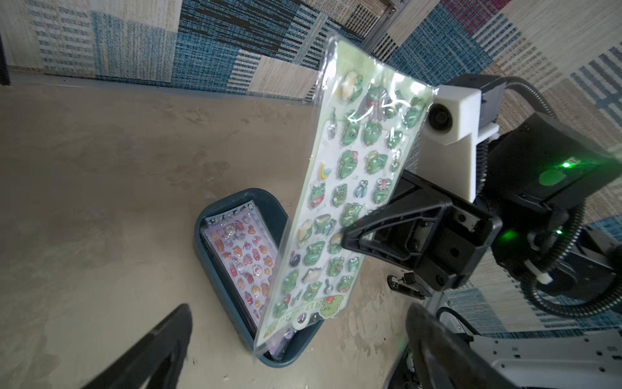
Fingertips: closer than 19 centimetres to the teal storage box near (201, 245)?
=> Nope.
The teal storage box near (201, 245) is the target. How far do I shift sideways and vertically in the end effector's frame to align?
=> Left 14.2 centimetres; down 12.1 centimetres.
